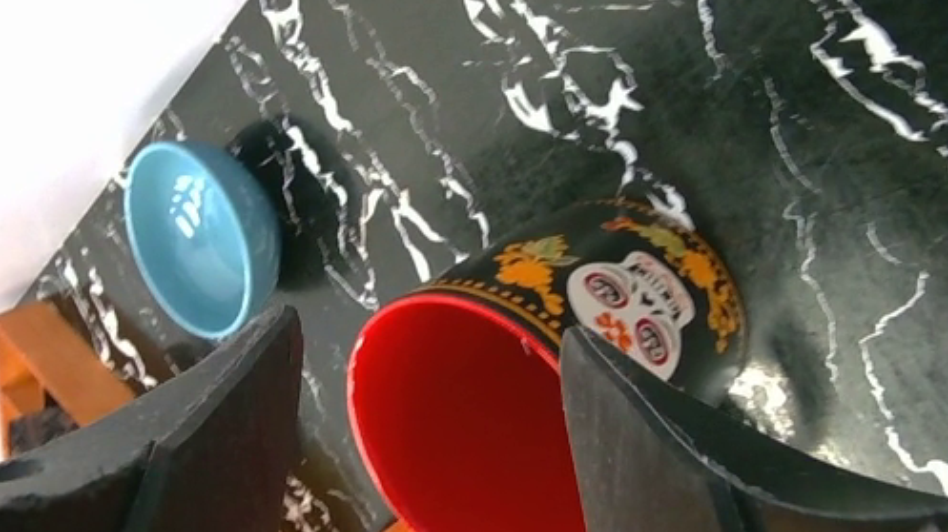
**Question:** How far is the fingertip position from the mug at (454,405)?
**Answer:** around 15.0 cm

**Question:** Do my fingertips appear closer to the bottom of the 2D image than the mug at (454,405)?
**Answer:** no

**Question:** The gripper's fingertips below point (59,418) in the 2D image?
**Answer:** no

